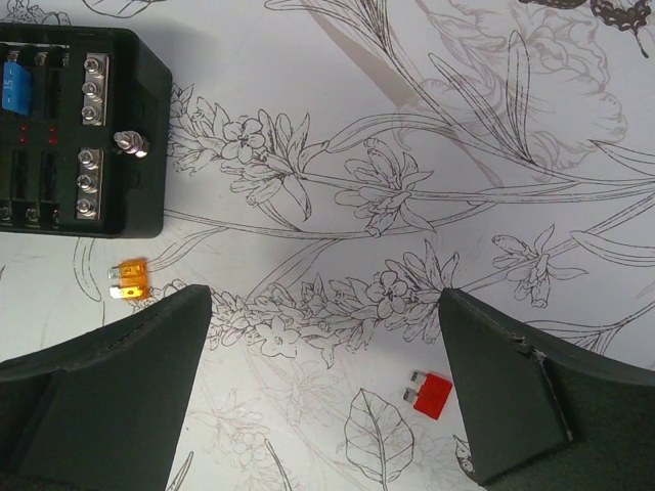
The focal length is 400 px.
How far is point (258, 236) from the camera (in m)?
0.193
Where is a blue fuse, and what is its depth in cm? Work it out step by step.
Position in the image: (16, 79)
Opposite edges: (16, 63), (16, 113)
Size in pixels = 113 − 63 = 50 px
Real size ≈ 1.9 cm
Distance = focal length × real size ÷ size in pixels = 400 × 1.9 ÷ 50 = 15.2 cm
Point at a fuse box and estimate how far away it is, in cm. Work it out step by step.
Position in the image: (87, 89)
Opposite edges: (77, 234), (87, 28)
Size in pixels = √((87 − 77)² + (234 − 28)²) = 206 px
Real size ≈ 8.5 cm
Distance = focal length × real size ÷ size in pixels = 400 × 8.5 ÷ 206 = 16.5 cm
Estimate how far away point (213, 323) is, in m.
0.194
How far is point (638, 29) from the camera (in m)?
0.188
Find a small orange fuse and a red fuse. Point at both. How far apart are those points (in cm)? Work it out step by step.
Small orange fuse: pixel (133, 286), depth ≈ 19.2 cm
Red fuse: pixel (428, 401), depth ≈ 19.0 cm
Difference across the image ≈ 15.1 cm
Depth difference = 19.2 − 19.0 = 0.2 cm
Distance = √(difference across the image² + depth difference²) = √(15.1² + 0.2²) = 15.1 cm
